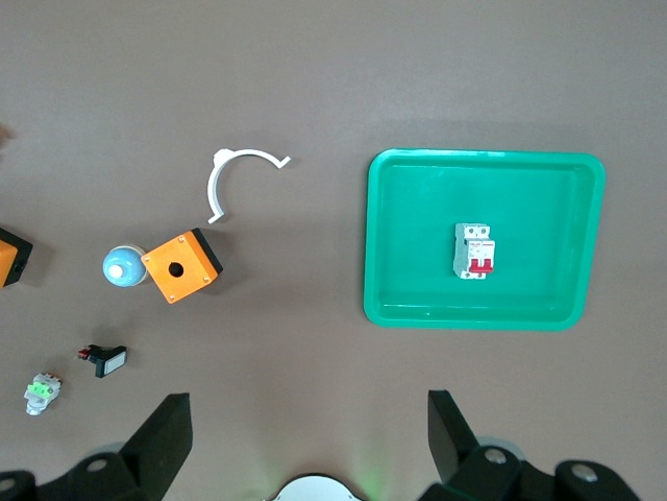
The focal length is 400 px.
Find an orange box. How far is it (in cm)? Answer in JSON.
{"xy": [183, 265], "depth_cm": 55.8}
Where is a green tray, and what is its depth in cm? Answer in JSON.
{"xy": [538, 200], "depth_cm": 59.2}
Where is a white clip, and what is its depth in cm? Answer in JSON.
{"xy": [221, 159], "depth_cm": 57.3}
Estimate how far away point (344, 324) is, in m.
0.642
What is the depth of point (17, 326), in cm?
65.2
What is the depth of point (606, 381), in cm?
65.7
